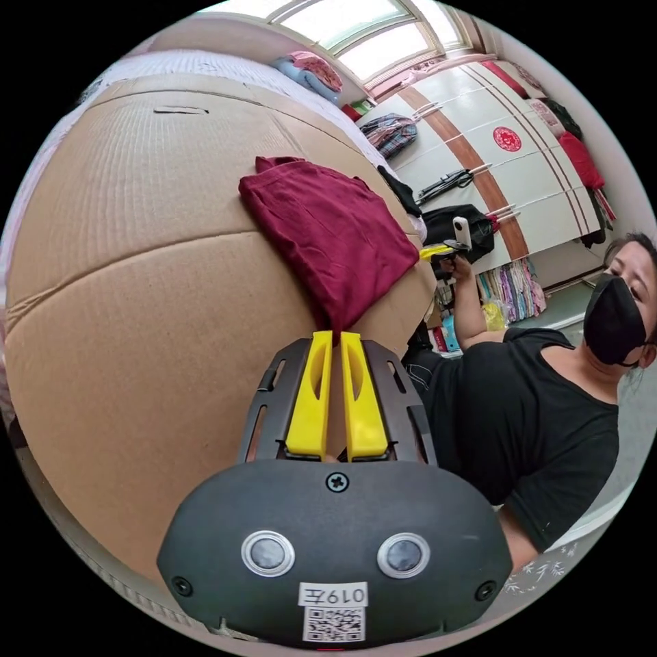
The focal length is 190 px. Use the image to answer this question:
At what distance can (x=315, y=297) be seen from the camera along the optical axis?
0.313 m

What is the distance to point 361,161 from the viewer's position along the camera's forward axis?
863 mm

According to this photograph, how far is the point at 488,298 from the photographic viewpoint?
2446 millimetres

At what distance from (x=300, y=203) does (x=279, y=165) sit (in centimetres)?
11.7

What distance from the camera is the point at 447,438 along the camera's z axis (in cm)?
41.2

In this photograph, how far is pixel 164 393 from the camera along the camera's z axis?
5.51 inches

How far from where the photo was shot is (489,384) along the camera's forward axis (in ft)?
1.269

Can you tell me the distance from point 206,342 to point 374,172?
1378 millimetres

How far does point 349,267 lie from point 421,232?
1.644 m

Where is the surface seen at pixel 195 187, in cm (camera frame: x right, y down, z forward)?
(-20.7, -22.2, 19.7)

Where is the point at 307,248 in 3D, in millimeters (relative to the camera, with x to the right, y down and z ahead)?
(-38, -138, 292)

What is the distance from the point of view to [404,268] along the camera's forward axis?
24.51 inches

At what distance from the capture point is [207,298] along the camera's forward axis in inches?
7.66

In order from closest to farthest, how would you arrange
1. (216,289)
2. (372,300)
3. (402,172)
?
1. (216,289)
2. (372,300)
3. (402,172)

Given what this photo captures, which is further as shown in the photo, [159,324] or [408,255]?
[408,255]

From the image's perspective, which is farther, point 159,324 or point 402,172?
point 402,172

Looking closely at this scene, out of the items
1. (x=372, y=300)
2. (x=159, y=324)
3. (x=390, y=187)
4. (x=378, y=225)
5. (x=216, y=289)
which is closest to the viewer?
(x=159, y=324)

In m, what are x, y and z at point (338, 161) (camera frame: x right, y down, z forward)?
(0.029, -0.700, 0.599)

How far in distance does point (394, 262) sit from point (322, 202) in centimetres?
30.9

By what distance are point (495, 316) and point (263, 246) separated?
3.212 metres

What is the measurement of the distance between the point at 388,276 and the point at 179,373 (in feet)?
1.673

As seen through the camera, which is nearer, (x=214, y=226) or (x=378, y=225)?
(x=214, y=226)

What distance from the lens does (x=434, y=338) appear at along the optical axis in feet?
9.028
